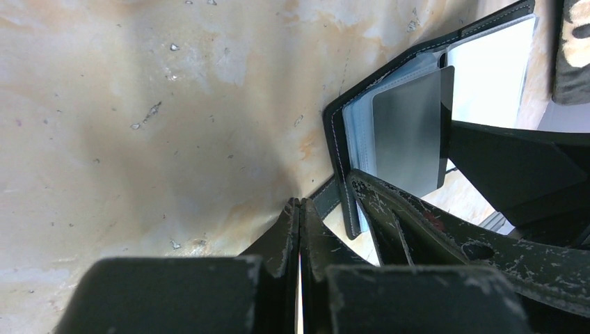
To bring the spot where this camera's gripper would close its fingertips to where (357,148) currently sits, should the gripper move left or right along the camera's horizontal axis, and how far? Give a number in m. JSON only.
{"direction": "right", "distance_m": 0.030}

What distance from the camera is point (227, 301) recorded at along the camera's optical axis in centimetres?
3.1

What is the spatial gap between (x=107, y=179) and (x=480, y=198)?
446 mm

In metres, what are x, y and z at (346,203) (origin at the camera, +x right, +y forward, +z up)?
(0.028, 0.179, -0.022)

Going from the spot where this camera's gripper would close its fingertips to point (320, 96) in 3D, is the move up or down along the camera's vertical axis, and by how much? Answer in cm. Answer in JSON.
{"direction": "up", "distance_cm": 5.1}

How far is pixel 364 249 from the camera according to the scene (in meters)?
0.230

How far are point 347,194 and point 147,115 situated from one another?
11.6cm

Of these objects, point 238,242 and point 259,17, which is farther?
point 238,242

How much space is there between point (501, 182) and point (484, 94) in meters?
0.065

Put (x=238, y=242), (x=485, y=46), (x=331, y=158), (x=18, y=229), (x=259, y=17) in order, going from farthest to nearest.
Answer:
(x=485, y=46), (x=331, y=158), (x=238, y=242), (x=259, y=17), (x=18, y=229)

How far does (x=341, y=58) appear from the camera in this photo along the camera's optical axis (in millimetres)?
135

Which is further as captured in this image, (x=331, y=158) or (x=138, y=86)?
(x=331, y=158)

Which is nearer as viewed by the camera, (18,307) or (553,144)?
(18,307)

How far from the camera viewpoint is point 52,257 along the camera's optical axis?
0.291 feet

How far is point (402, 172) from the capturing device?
18.4 cm

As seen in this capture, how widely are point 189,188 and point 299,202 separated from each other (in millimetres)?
51

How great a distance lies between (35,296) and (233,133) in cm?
7.9

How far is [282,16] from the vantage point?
4.23 inches

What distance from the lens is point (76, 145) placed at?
0.082m

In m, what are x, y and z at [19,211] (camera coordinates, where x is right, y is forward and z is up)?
(-0.075, 0.079, -0.012)

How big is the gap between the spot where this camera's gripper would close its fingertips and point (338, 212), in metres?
0.043

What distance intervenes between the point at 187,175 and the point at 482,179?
0.554 feet

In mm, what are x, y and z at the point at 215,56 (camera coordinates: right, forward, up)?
(-28, 97, 36)

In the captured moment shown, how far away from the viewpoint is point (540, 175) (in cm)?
15.3

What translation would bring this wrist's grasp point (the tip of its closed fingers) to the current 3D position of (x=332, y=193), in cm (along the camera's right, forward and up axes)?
(1.8, 2.1, 0.5)

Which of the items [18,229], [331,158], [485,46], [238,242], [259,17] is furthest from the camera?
[485,46]

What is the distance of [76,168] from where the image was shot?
84 mm
